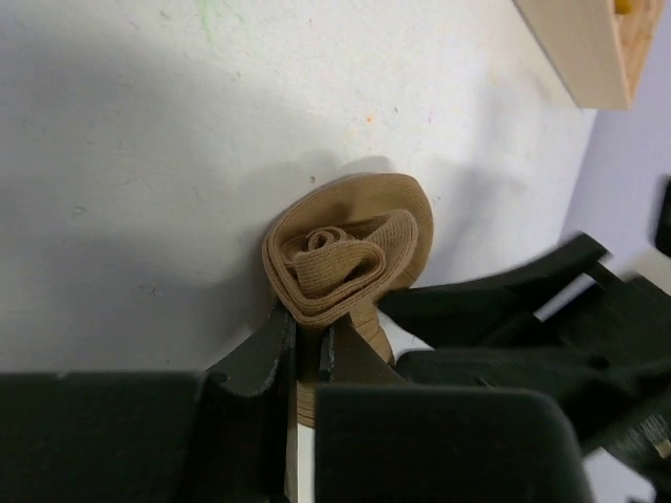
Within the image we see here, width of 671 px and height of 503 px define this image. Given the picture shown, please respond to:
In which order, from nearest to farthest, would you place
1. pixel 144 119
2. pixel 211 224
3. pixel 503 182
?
pixel 144 119
pixel 211 224
pixel 503 182

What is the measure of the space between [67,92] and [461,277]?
303 millimetres

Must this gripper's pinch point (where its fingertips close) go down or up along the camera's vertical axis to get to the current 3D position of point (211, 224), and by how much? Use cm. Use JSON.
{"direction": "up", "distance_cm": 2.8}

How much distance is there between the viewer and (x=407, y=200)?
0.622 feet

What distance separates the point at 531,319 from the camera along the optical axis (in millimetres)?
219

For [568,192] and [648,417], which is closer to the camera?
[648,417]

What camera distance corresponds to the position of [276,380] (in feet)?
0.242

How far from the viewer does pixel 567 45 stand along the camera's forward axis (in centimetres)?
32.3

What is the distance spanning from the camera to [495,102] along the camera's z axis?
0.965ft

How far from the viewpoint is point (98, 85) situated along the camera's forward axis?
100 mm

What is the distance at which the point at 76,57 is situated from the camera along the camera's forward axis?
0.312 feet

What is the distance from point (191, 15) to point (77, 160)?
0.167 feet

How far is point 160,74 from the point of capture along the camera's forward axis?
111mm

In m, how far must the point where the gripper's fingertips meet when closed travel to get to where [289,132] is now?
0.064

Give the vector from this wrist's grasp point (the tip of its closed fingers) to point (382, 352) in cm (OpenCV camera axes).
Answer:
(2.6, 2.3, 2.1)

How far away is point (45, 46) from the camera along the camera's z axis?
9.1 cm

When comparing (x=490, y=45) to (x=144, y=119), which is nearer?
(x=144, y=119)

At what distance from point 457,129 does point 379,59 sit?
0.323 feet

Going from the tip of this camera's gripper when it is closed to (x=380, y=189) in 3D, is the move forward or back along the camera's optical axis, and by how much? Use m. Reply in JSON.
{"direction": "forward", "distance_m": 0.031}

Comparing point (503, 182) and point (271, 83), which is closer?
point (271, 83)

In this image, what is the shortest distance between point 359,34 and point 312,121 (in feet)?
0.139

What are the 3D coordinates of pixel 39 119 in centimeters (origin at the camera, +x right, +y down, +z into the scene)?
(-6.8, -3.1, 9.3)

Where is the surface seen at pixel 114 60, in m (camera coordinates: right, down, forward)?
(-0.055, -0.049, 0.101)

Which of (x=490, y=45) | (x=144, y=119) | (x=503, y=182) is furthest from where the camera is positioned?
(x=503, y=182)

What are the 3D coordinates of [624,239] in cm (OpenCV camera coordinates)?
(44.9, -2.3, 62.8)

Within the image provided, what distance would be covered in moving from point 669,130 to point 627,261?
0.198 m

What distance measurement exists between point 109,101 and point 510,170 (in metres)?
0.336
